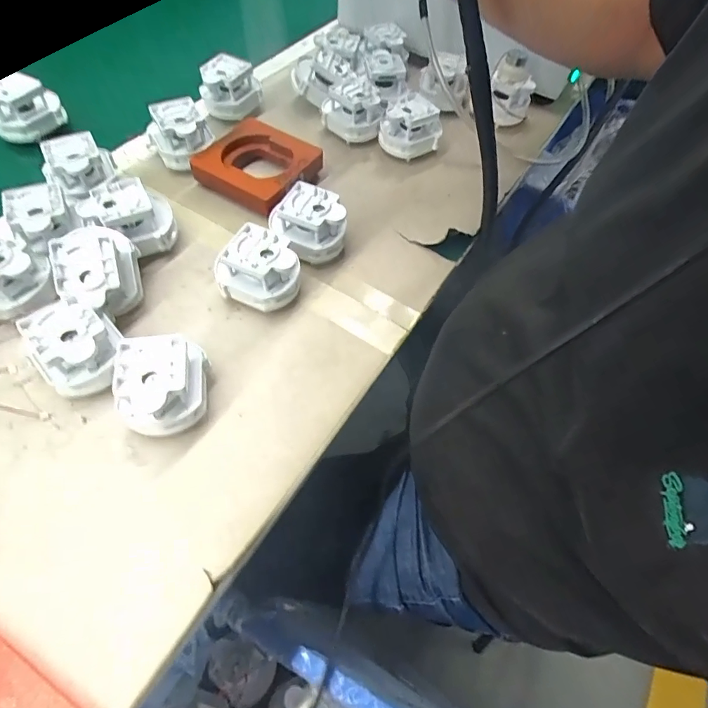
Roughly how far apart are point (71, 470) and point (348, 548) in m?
0.300

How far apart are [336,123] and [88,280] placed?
0.315 meters

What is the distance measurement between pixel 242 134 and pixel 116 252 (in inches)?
8.11

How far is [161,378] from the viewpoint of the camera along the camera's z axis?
0.291 metres

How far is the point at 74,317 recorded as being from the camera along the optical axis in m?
0.310

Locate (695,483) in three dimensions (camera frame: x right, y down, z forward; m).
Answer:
(0.135, 0.051, 0.175)

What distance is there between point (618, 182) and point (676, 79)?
6.3 centimetres

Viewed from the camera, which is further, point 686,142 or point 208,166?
point 208,166

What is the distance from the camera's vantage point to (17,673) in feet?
0.778

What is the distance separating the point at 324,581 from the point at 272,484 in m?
0.243

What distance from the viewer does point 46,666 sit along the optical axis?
0.240 meters

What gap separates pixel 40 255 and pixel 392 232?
309 mm

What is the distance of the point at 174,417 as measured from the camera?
0.303 meters

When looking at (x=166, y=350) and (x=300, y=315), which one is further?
(x=300, y=315)

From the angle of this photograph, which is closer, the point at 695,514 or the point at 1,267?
the point at 695,514

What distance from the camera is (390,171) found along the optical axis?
1.596ft

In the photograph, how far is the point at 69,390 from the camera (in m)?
0.312

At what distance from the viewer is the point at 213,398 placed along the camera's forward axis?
34.1 cm

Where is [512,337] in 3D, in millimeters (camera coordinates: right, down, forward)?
(117, -12, 328)

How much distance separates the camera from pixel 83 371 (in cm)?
31.2

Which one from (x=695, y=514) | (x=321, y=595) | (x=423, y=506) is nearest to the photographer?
(x=695, y=514)

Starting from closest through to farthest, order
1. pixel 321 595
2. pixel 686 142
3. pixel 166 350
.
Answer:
pixel 686 142
pixel 166 350
pixel 321 595

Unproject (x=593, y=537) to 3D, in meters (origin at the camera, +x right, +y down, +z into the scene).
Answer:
(0.129, 0.098, 0.237)
